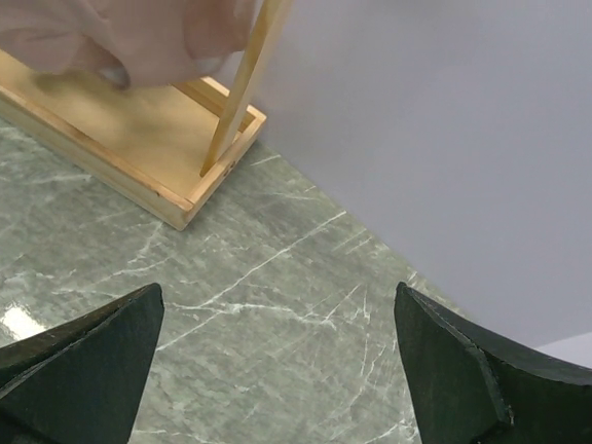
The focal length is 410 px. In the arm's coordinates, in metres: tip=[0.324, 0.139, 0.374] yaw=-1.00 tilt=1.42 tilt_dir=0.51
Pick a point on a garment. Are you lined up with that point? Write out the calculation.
Garment: pixel (153, 41)
Spot straight below the gripper: (158, 416)
Error right in the picture ~ -0.090 m
Error up in the picture ~ 0.365 m
Picture right, in the arm's axes = (cos(yaw), sin(yaw)) = (cos(-1.00), sin(-1.00)) = (0.540, -0.841)
Picture up, in the arm's axes = (-sin(yaw), cos(yaw)) = (0.841, 0.540)
Move = error right * picture right + error up * picture up = -0.090 * (0.540, -0.841) + 0.365 * (0.841, 0.540) = (0.258, 0.273) m
Target = tip + move = (0.324, 0.139) + (0.258, 0.273) = (0.582, 0.412) m
Length of the move = sqrt(0.258**2 + 0.273**2) = 0.376 m
Lined up (within 0.02 m)? 0.376 >= 0.02, so no
